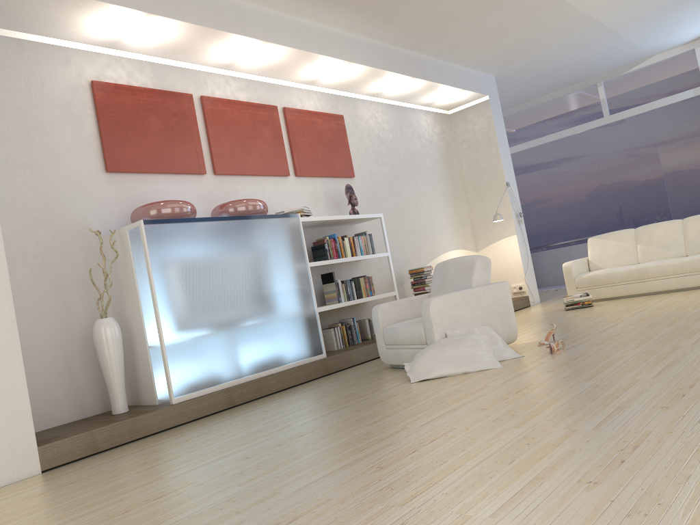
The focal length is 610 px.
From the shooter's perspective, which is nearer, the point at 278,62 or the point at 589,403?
the point at 589,403

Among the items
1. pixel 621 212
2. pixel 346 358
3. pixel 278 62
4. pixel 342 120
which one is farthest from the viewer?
pixel 621 212

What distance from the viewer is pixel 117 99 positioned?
529cm

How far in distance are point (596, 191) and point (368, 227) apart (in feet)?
32.6

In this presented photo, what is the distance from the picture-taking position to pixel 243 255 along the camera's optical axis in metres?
5.21

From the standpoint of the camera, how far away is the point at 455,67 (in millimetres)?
8532

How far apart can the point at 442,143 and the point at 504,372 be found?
578 centimetres

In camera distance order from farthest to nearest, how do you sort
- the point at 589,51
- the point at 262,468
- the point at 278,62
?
the point at 589,51 → the point at 278,62 → the point at 262,468

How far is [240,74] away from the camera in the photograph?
645cm

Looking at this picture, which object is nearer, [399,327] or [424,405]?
[424,405]

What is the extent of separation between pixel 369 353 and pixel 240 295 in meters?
1.66

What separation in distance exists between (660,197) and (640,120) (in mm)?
2014

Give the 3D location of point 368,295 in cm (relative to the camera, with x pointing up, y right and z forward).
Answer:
(-37, 20, 678)

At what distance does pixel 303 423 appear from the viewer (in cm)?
374

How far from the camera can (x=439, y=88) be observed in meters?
8.35

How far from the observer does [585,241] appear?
50.4 feet

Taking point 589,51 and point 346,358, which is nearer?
point 346,358

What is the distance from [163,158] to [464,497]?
4412 mm

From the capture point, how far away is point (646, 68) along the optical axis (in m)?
10.3

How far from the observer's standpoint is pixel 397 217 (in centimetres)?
812

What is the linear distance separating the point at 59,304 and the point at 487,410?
3.34m

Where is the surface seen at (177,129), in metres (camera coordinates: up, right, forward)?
(1.25, -1.62, 5.69)

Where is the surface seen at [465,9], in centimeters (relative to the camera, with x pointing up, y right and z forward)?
(283, 130, 678)
